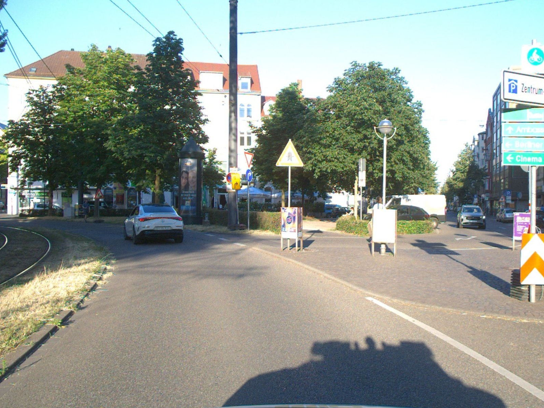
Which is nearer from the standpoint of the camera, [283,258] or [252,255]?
[283,258]

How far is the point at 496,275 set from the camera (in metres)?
11.9

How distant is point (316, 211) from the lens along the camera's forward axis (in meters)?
59.0

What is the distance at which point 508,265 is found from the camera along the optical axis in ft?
47.5

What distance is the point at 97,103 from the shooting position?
4226 cm

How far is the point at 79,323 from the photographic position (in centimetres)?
740

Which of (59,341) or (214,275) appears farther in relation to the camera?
(214,275)

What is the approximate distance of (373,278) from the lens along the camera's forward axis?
36.4 feet

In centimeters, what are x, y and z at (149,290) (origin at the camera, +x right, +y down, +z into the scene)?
(-220, 149, 999)

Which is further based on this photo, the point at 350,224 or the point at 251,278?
the point at 350,224

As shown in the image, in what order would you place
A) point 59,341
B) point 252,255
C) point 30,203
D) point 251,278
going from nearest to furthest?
point 59,341 → point 251,278 → point 252,255 → point 30,203

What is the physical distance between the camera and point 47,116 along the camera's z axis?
5276cm

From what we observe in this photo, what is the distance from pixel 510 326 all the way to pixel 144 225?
48.8ft

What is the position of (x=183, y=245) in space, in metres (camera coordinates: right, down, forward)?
(-3.32, 1.48, 20.74)

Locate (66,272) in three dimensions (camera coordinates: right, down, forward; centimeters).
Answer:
(-445, 142, 1206)

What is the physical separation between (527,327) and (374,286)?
3352 millimetres

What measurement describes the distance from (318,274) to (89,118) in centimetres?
3812

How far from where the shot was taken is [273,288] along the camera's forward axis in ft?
33.2

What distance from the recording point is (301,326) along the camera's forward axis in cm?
688

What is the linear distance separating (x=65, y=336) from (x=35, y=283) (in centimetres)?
501

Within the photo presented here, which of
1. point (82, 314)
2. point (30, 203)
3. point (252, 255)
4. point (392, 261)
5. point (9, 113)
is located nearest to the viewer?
point (82, 314)

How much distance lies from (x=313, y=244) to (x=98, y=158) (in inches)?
1173

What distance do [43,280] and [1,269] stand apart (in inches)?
119
